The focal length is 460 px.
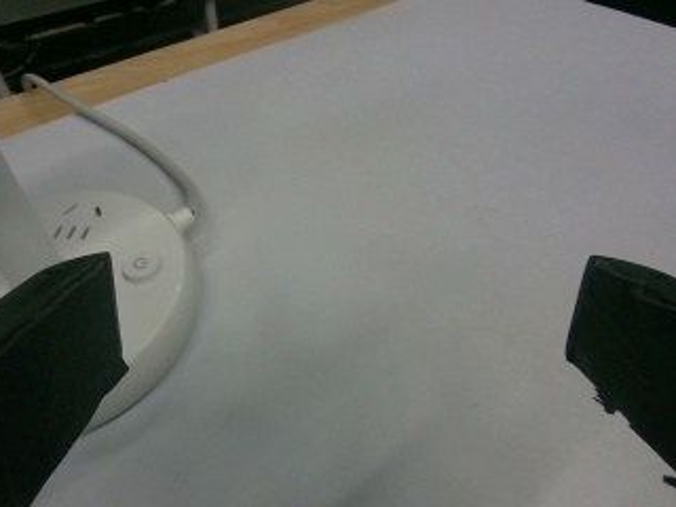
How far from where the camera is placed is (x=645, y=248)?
252 millimetres

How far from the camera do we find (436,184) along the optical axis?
0.911 feet

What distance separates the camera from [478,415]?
0.185 m

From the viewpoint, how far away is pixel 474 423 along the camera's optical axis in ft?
0.597

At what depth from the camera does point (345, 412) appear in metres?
0.181

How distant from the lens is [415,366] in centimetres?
19.7

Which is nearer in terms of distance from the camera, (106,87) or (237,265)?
(237,265)

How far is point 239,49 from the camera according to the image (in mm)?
389

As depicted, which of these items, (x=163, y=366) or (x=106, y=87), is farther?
(x=106, y=87)

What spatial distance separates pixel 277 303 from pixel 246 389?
0.146 ft

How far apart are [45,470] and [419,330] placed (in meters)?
0.165

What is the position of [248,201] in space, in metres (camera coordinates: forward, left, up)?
(0.258, 0.051, 0.029)

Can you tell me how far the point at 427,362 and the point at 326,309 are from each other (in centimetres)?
5.0

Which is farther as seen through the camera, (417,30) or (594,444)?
(417,30)

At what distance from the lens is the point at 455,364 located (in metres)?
0.199

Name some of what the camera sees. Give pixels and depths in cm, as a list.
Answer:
- button [140, 263]: 18.6 cm

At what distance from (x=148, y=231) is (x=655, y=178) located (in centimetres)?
29.4

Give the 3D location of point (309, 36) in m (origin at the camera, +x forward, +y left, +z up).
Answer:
(0.401, 0.026, 0.190)
